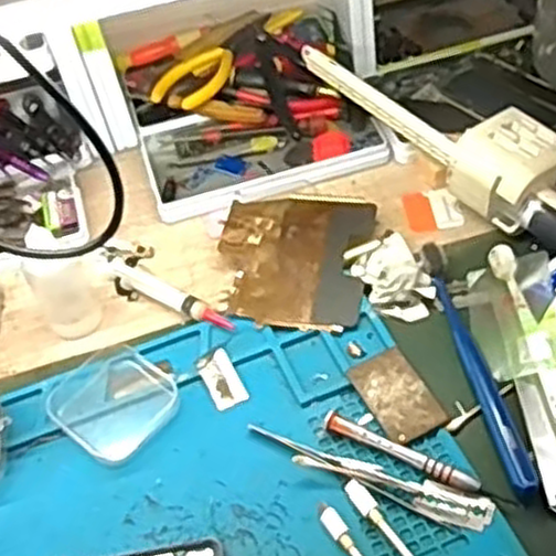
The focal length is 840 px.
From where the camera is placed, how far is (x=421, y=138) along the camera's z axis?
0.600 meters

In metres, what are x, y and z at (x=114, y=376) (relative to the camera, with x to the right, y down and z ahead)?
(-0.101, 0.062, 0.523)

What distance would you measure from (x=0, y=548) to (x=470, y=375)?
283mm

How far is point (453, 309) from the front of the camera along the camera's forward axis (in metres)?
0.532

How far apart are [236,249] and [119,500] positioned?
0.636ft

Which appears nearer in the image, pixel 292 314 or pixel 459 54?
pixel 292 314

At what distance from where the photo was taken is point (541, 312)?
1.631 feet

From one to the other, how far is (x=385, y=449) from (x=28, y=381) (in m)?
0.232

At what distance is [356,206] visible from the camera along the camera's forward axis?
593mm

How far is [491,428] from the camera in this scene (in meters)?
0.463

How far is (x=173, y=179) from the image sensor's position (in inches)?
25.74

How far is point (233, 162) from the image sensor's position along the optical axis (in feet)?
2.194

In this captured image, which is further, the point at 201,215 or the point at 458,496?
the point at 201,215

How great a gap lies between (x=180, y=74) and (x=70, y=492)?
1.191 ft

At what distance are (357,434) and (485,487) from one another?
0.077 metres

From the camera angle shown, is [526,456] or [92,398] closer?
[526,456]

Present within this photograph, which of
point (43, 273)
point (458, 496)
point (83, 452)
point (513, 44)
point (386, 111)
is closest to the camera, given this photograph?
point (458, 496)

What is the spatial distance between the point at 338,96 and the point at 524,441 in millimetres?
336

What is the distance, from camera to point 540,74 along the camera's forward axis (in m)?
0.670

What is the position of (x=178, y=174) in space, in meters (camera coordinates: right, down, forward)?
(-0.075, -0.077, 0.659)

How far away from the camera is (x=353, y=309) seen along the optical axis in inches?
21.09

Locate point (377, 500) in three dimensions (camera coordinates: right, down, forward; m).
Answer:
(0.054, 0.120, 0.440)

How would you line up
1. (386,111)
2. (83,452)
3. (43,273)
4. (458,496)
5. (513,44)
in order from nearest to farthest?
(458,496), (83,452), (43,273), (386,111), (513,44)
